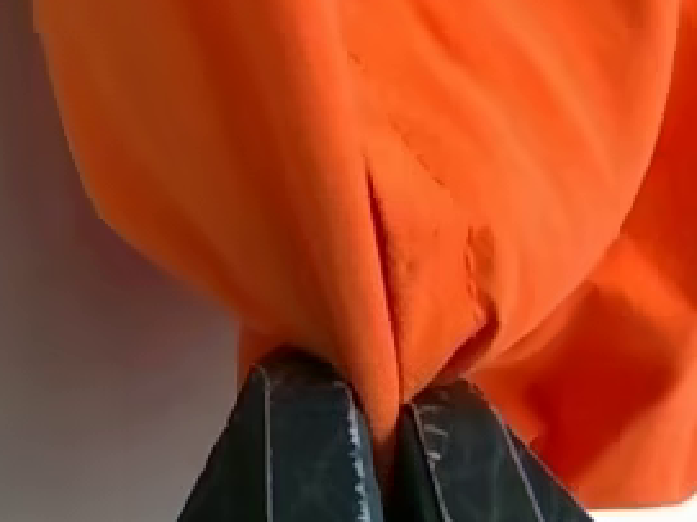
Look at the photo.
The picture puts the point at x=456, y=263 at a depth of three inches.
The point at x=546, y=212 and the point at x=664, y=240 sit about one inch from each other.
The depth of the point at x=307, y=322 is three inches.
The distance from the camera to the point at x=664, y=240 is five inches.
